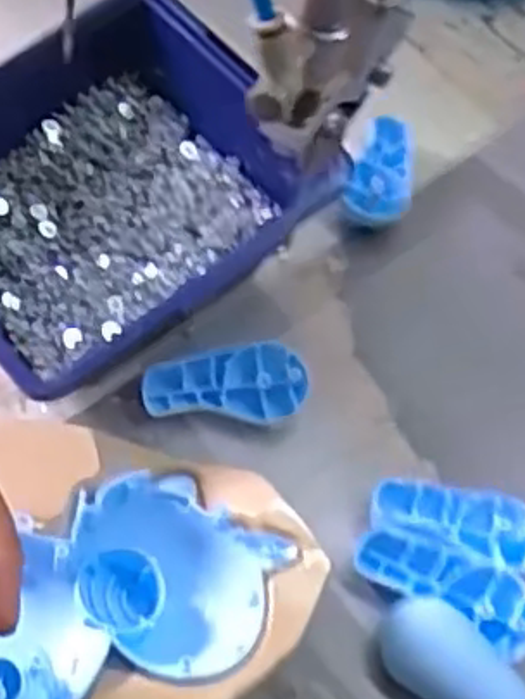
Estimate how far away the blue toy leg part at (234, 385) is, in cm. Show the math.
Endpoints: (138, 385), (309, 385)
True size ≈ 7.2 cm
Size in the image = 309 - 138 = 171 px
Focal length ≈ 1020 px
Distance = focal length · true size / size in the image = 1020 · 7.2 / 171 = 42.9 cm
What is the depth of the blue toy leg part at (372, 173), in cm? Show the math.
Endpoints: (395, 117), (367, 231)
True size ≈ 5.8 cm
Size in the image = √((395 - 367)² + (231 - 117)²) = 117 px
Distance = focal length · true size / size in the image = 1020 · 5.8 / 117 = 50.6 cm
